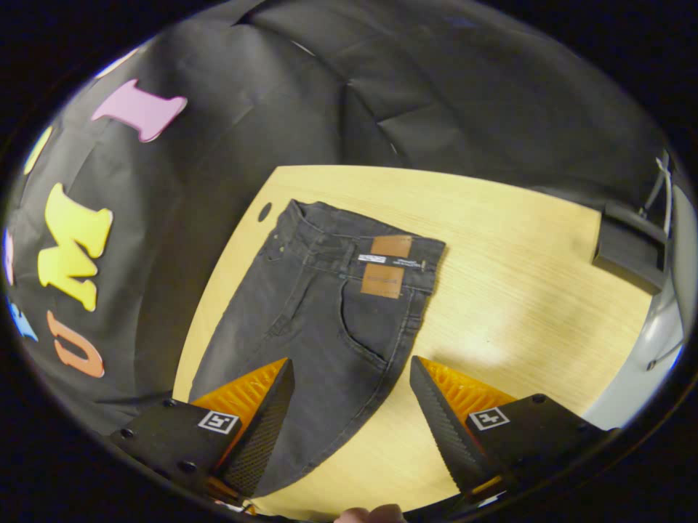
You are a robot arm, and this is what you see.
Answer this for the image: point (254, 179) closer to the camera than point (495, 342)? True or false?
false
Say whether point (486, 356) is located less than 200 millimetres from the camera that shot this. True or false?
true
Range to point (508, 216)? No need to be exact.
158 millimetres
Compared with point (435, 258), is point (246, 413) farther from the camera? True or false?
false
